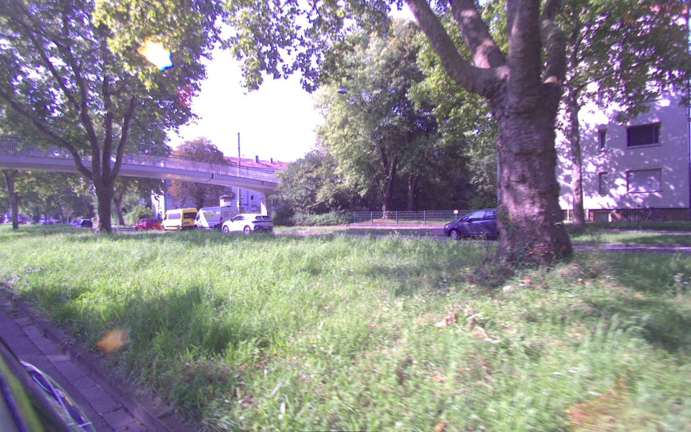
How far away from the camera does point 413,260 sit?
22.4ft

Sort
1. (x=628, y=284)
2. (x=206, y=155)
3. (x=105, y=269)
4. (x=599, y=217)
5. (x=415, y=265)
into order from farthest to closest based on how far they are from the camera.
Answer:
(x=206, y=155) → (x=599, y=217) → (x=105, y=269) → (x=415, y=265) → (x=628, y=284)

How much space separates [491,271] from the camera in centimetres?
496

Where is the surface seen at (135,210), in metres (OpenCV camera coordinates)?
(-40.09, -0.78, 70.34)

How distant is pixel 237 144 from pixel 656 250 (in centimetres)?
4228

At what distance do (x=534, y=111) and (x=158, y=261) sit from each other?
24.9ft

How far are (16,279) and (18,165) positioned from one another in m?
23.8

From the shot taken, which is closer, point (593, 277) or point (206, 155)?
point (593, 277)

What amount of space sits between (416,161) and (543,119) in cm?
2267

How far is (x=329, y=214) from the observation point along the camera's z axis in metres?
34.8

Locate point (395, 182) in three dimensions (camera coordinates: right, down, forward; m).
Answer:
(5.60, -3.15, 36.42)

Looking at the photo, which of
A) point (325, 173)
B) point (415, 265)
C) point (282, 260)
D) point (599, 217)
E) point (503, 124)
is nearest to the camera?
point (503, 124)

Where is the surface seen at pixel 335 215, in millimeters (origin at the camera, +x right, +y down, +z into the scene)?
(-432, 39, 33558)

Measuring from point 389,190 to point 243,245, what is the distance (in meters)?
23.6

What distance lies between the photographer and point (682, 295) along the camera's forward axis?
152 inches

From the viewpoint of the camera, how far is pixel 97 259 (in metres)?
8.33

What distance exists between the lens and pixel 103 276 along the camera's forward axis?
711 cm

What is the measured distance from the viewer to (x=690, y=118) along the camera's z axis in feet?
50.3

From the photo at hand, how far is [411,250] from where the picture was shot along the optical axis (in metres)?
7.85

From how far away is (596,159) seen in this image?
24.1 meters

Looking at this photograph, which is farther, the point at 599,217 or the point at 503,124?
the point at 599,217

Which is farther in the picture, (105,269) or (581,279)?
(105,269)

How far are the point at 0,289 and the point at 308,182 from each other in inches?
1140
